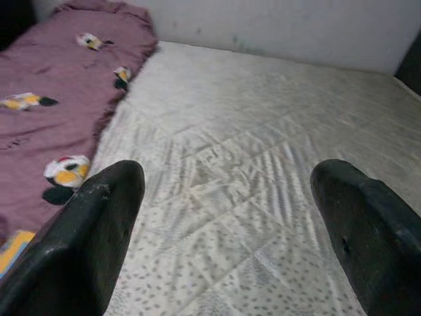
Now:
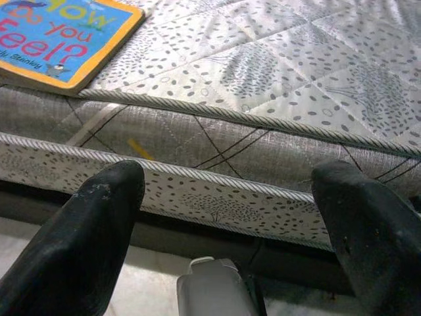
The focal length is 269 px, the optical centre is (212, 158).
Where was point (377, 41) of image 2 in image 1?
[303, 273]
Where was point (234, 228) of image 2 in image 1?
out of view
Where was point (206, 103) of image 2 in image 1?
out of view
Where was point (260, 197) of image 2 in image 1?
out of view
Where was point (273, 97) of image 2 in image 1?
out of view
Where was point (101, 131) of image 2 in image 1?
out of view
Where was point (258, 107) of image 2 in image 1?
out of view
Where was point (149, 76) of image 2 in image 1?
out of view
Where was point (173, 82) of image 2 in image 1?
out of view
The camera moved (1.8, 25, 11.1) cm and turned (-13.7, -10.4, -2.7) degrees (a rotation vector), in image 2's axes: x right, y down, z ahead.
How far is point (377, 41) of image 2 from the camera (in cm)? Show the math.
In image 1: (303, 273)
Lens distortion: small
Without the rotation = (303, 273) rotated by (13.7, 10.4, 2.7) degrees = (348, 214)
Parallax in y = 214 - 41 = 173 px
Pixels from centre = 214 - 158 = 56 px
Depth = (focal length * move down - pixels from centre * move ahead) / parallax = (269 * 25 - 56 * 11.1) / 173 = (6725 - 621.6) / 173 = 6103.4 / 173 = 35.3 cm
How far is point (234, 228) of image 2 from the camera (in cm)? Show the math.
In image 1: out of view, so can't triangulate
Estimated depth: about 39.5 cm
